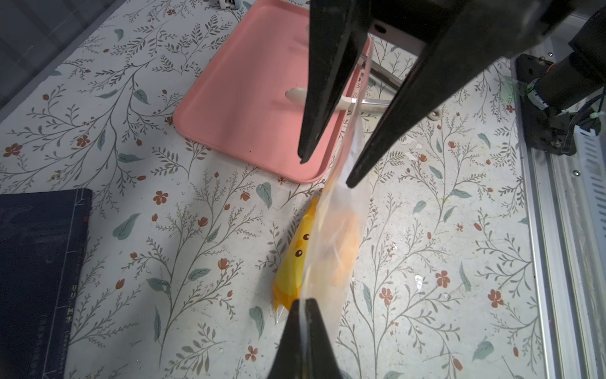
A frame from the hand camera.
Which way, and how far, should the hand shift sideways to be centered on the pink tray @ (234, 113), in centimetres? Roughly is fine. left: 10 cm
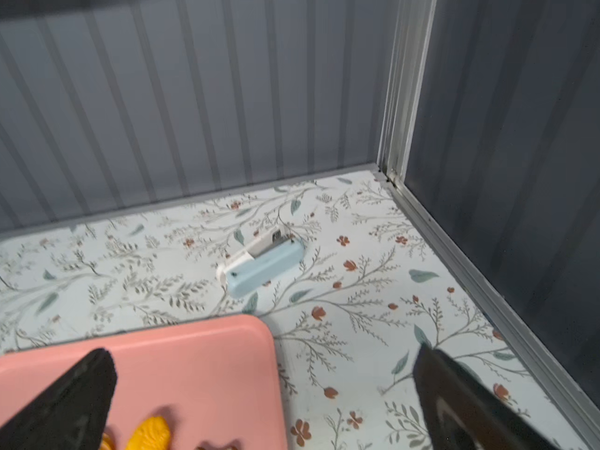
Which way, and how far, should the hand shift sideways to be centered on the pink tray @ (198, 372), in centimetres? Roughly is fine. left: 7 cm
